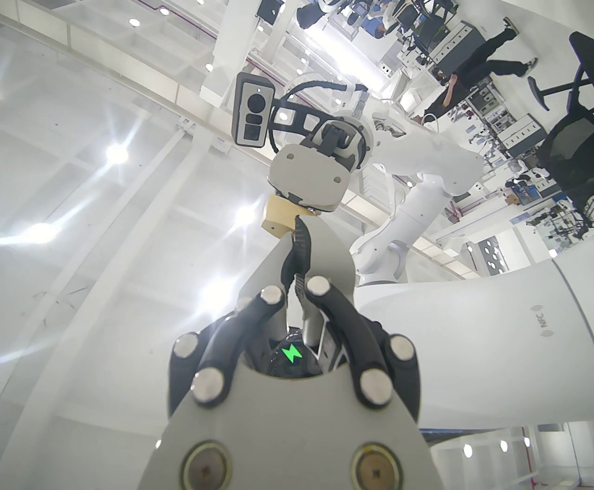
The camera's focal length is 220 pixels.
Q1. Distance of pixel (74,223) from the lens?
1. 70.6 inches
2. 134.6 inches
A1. 2

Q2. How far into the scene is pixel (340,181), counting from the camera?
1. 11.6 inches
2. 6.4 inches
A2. 2

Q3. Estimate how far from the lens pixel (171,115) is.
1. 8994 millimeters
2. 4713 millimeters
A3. 2

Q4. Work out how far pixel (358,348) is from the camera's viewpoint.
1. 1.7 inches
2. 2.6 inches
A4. 2

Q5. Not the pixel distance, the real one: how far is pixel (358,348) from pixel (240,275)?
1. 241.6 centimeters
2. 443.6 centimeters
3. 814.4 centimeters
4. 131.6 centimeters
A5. 2

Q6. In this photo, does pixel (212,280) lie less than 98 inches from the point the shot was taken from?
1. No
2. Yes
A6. 1

